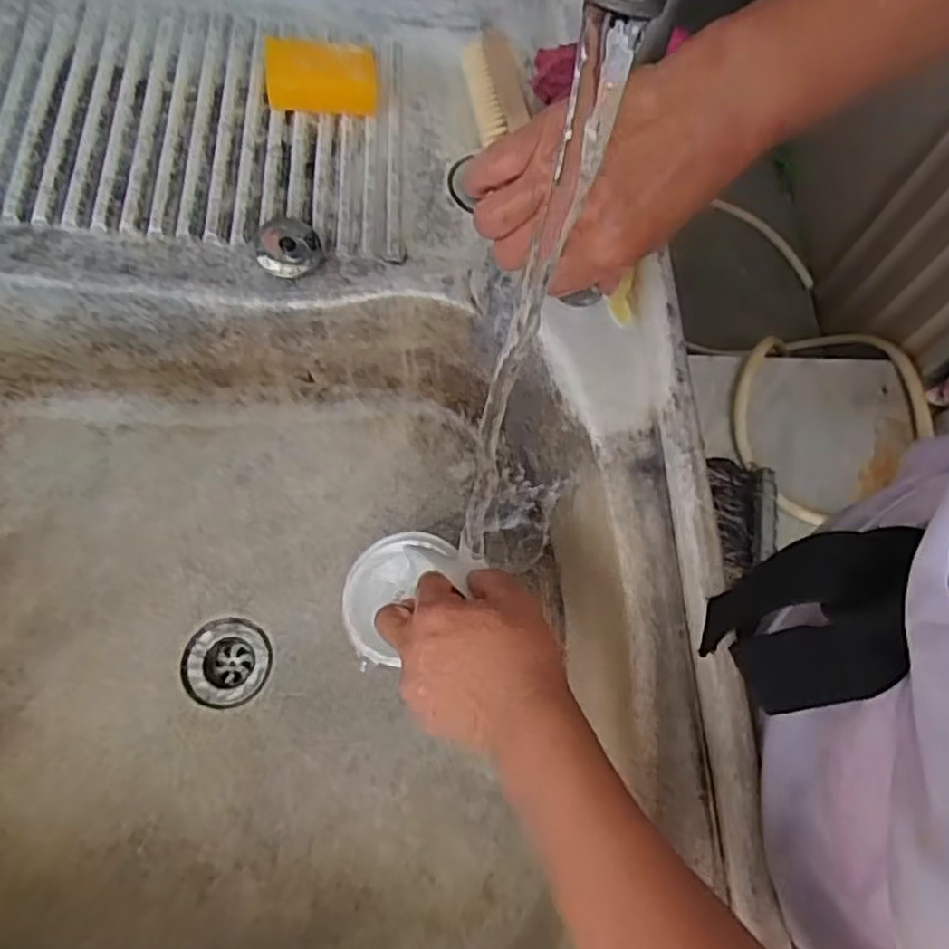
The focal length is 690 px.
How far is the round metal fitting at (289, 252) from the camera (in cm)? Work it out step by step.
Edges: (254, 248), (322, 248)
True span ≈ 5.0 cm
Apparent span = 322 - 254 = 68 px
Depth = focal length · true span / apparent span = 690 · 5.0 / 68 = 50.7 cm
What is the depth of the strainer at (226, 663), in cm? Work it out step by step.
Edges: (180, 662), (273, 662)
True span ≈ 7.5 cm
Apparent span = 273 - 180 = 93 px
Depth = focal length · true span / apparent span = 690 · 7.5 / 93 = 55.6 cm
